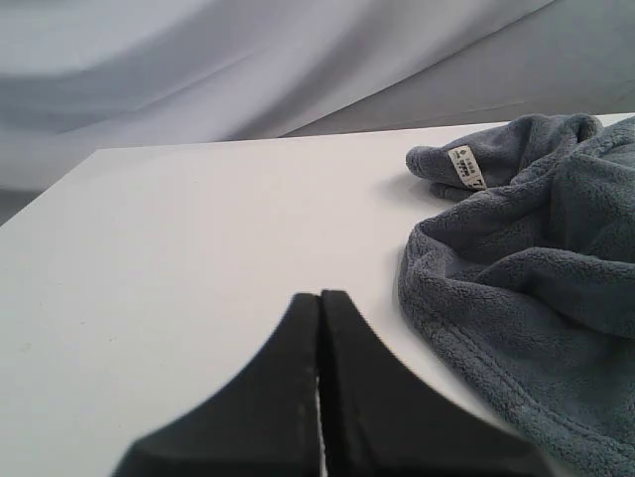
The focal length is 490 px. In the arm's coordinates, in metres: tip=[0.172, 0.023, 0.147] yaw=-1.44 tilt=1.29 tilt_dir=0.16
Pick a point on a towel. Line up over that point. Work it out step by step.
Towel: pixel (536, 299)
Spot straight below the gripper: below the image
Offset right in the image ≈ 0.127 m
Offset up in the image ≈ 0.155 m
Image right, in the arm's axes = (cos(yaw), sin(yaw)) = (cos(-1.44), sin(-1.44)) = (0.130, -0.991)
Image up, in the arm's axes = (-sin(yaw), cos(yaw)) = (0.991, 0.130)
Move = offset right × image right + offset up × image up = 0.127 × (0.130, -0.991) + 0.155 × (0.991, 0.130) = (0.170, -0.106) m
Target = tip + move = (0.172, 0.023) + (0.170, -0.106) = (0.342, -0.083) m
Distance to move = √(0.170² + (-0.106)²) = 0.200 m
Already lined up (within 0.02 m)? 0.200 ≥ 0.02, so no
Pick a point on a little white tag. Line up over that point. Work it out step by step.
Little white tag: pixel (466, 167)
Spot straight below the gripper: below the image
Offset right in the image ≈ 0.123 m
Offset up in the image ≈ 0.323 m
Image right, in the arm's axes = (cos(yaw), sin(yaw)) = (cos(-1.44), sin(-1.44)) = (0.130, -0.991)
Image up, in the arm's axes = (-sin(yaw), cos(yaw)) = (0.991, 0.130)
Move = offset right × image right + offset up × image up = 0.123 × (0.130, -0.991) + 0.323 × (0.991, 0.130) = (0.336, -0.080) m
Target = tip + move = (0.172, 0.023) + (0.336, -0.080) = (0.508, -0.057) m
Distance to move = √(0.336² + (-0.080)²) = 0.345 m
Already lined up (within 0.02 m)? 0.345 ≥ 0.02, so no
